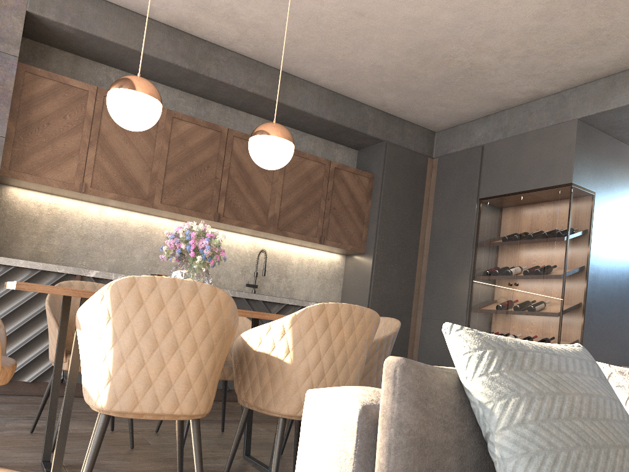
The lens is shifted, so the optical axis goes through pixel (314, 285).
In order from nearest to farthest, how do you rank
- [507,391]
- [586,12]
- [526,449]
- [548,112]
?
[526,449] → [507,391] → [586,12] → [548,112]

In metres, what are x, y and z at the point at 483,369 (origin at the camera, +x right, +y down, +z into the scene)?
(0.37, 0.18, 1.18)

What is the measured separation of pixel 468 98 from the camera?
5.18m

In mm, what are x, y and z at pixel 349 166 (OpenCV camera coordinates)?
(361, -1236, 5640)

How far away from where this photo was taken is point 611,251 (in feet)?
16.2

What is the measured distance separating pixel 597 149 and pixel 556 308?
4.89 feet

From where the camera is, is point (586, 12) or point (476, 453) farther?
point (586, 12)

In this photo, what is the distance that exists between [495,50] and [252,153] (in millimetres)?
2603

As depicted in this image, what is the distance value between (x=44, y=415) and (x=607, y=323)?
4.60 m

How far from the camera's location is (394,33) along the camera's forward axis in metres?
4.21

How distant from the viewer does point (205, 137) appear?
481 cm

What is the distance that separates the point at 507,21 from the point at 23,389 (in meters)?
4.34

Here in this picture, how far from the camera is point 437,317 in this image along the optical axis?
18.6 feet

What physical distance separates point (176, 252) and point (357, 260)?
3.46 meters

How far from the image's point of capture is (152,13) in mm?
4341

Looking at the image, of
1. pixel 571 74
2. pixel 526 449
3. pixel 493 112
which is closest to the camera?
pixel 526 449

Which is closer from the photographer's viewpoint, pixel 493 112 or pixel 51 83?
pixel 51 83

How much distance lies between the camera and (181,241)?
2482 millimetres

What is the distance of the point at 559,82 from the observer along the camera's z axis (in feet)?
15.3

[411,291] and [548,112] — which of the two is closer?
[548,112]

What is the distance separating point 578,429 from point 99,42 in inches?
176

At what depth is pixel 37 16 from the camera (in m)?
4.01

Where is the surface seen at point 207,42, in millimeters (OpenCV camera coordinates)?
(-917, -2096, 4669)
